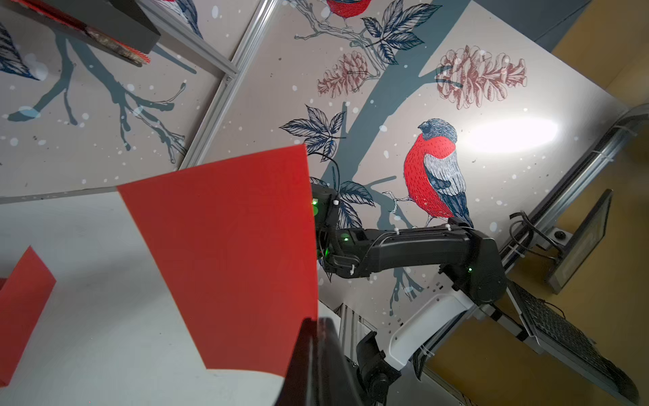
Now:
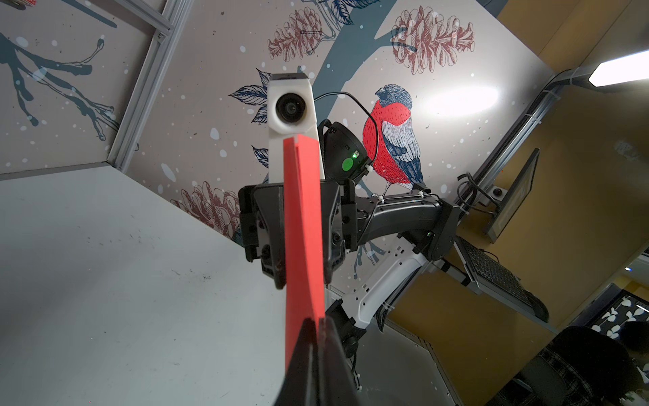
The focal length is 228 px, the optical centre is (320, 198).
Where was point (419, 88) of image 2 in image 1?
[465, 122]
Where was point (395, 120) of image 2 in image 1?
[439, 153]
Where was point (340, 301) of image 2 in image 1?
[373, 334]
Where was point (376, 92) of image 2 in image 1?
[419, 126]
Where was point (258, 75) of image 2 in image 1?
[306, 110]
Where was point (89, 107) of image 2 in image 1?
[167, 136]
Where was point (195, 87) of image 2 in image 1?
[251, 120]
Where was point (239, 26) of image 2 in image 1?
[293, 69]
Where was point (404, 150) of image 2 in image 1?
[447, 184]
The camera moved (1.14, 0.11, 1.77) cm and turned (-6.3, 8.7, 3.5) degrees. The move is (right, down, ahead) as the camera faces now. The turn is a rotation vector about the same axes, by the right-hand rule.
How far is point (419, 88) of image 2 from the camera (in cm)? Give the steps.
Match in image 1: (465, 122)
Lens distortion: small, but non-square pixels can throw off triangulation
Estimated depth ≈ 69.2 cm
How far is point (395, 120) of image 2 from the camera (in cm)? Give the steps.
Match in image 1: (439, 153)
Lens distortion: small
Corrected for the turn = (439, 153) rotated by (6.3, -8.7, -3.5) degrees = (397, 124)
Shift in y = 124 - 120 = 4 px, too small to triangulate
Estimated depth ≈ 71.5 cm
